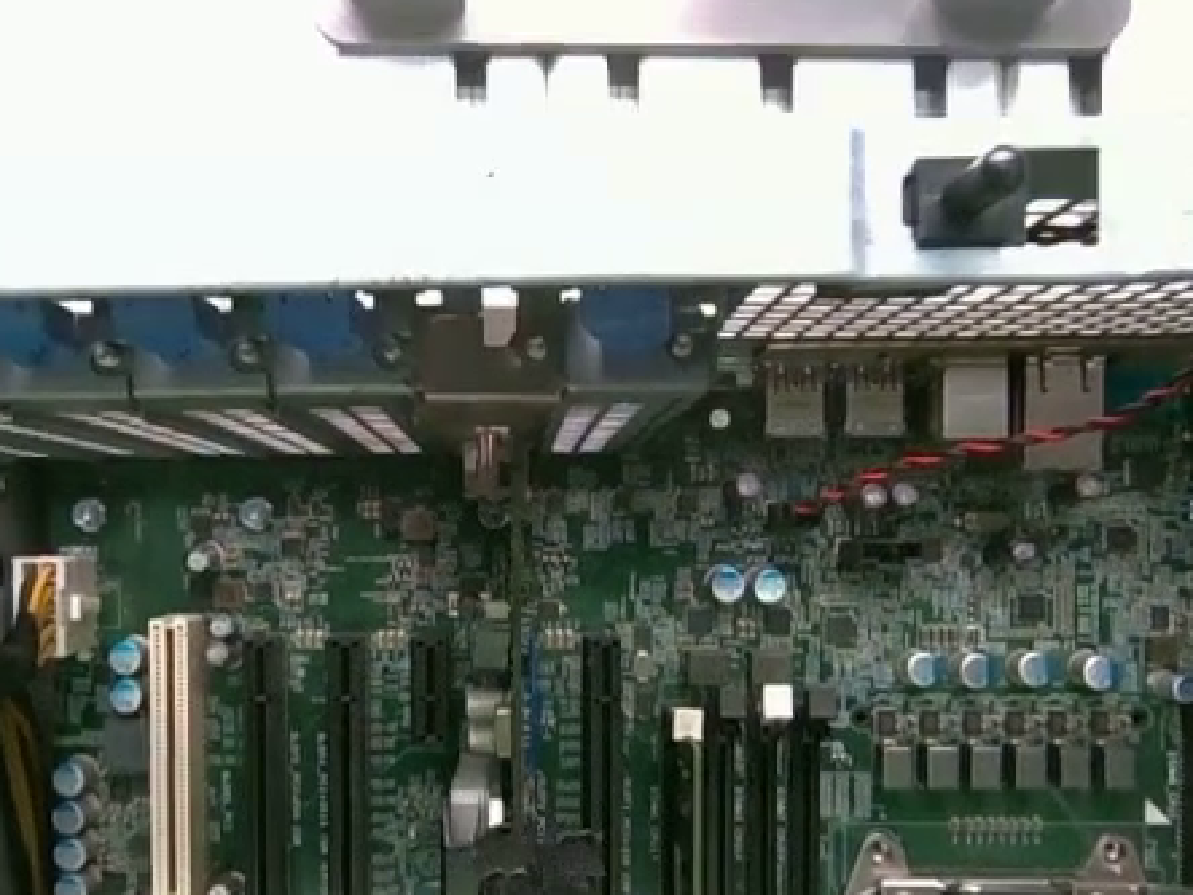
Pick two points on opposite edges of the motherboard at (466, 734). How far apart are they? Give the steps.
Real size ≈ 27.6 cm
Edges: (58, 744), (1189, 719)
Apparent size = sqrt((1189 - 58)^2 + (744 - 719)^2) = 1131 px
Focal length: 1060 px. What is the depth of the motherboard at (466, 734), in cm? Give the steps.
Depth = focal length * real size / apparent size = 1060 * 27.6 / 1131 = 25.9 cm
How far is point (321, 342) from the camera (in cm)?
14.2
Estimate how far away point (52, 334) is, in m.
0.14
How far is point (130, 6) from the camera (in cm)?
27.7
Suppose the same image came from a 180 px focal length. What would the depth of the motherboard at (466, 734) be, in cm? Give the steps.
Depth = focal length * real size / apparent size = 180 * 27.6 / 1131 = 4.4 cm
